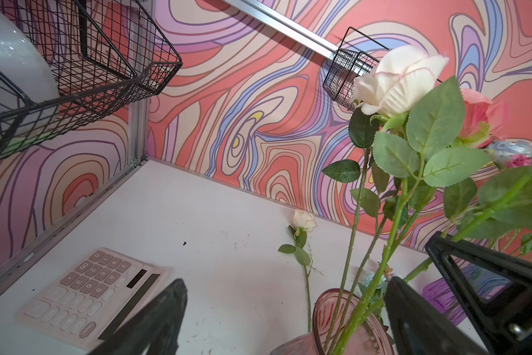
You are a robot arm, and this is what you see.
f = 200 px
Seen from the wrist camera, the pink vase at (x=369, y=343) sits off the gripper axis vertically, at eighteen centimetres down.
The remaining forward travel before the fingers are even with the pink vase at (x=369, y=343) is seven centimetres.
The off-center distance of the pink vase at (x=369, y=343) from the gripper centerline is ten centimetres to the right.
Seen from the wrist camera, the calculator at (x=101, y=291) is offset from the fingertips by twenty-eight centimetres to the left.
Looking down the gripper's axis, the fingertips are behind the calculator at (x=101, y=291) by fifteen centimetres.
